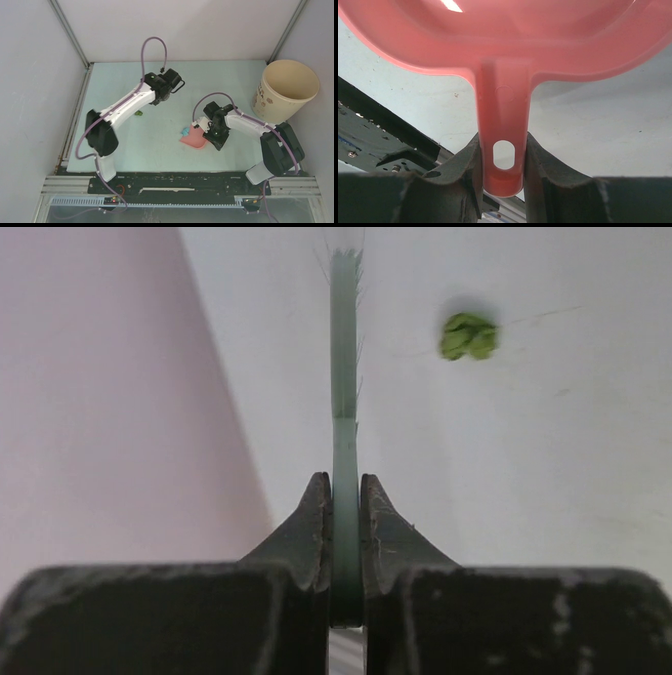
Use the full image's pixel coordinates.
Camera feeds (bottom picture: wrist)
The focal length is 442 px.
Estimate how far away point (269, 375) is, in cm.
47.2
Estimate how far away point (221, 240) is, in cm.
45.1
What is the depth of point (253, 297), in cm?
44.7
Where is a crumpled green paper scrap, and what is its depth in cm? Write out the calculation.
Location: (466, 336)
Edges: (440, 335), (497, 335)
Size in the image = 497 − 440 = 57 px
Real size ≈ 3.9 cm
Distance from the camera = focal length × real size / size in the image = 442 × 3.9 / 57 = 30.2 cm
